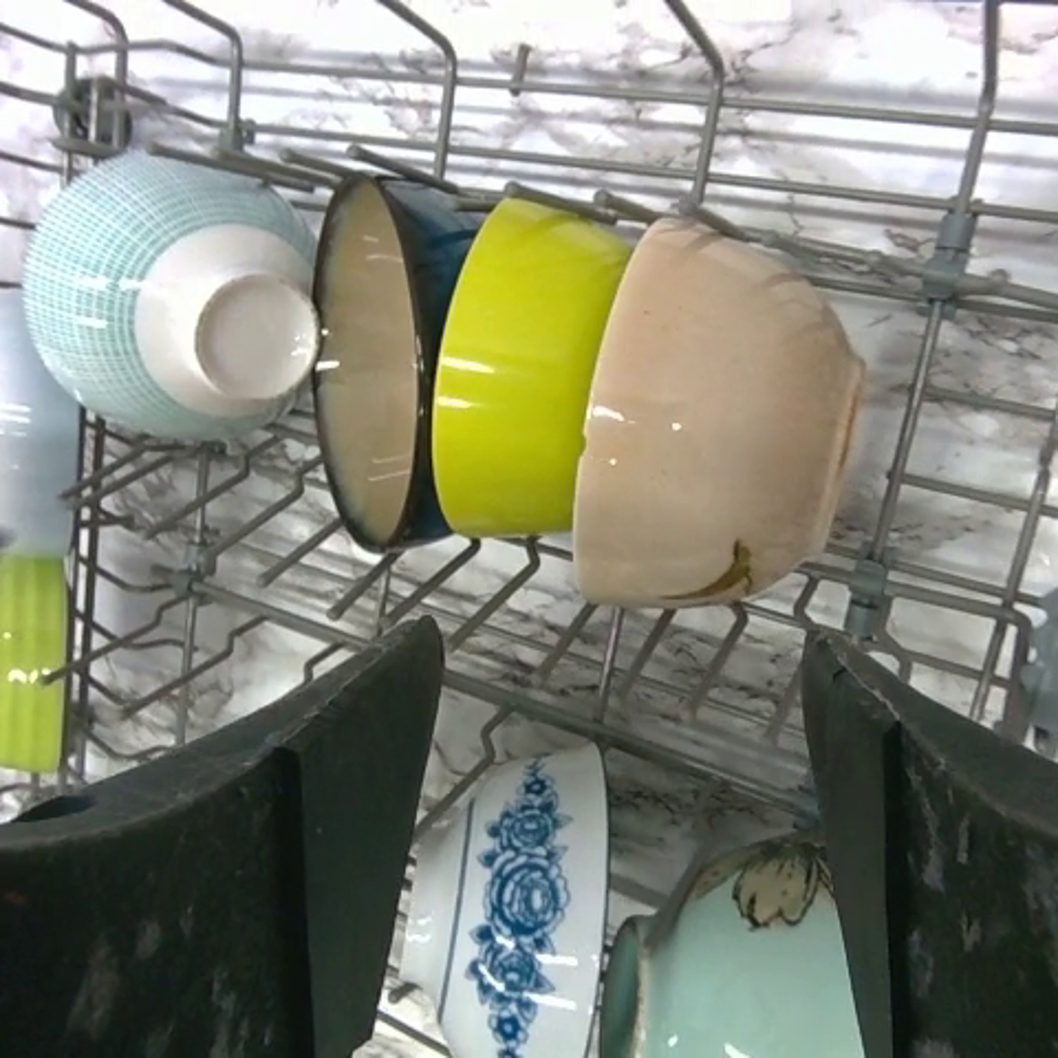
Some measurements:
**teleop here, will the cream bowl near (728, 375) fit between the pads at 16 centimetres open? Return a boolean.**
True

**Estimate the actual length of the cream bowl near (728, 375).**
In real life, the cream bowl near (728, 375) is about 9.9 centimetres long.

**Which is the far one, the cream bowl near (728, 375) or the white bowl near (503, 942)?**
When the cream bowl near (728, 375) and the white bowl near (503, 942) are compared by camera distance, the farther is the white bowl.

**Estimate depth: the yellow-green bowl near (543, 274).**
The z-distance from the camera to the yellow-green bowl near (543, 274) is 24.3 centimetres.

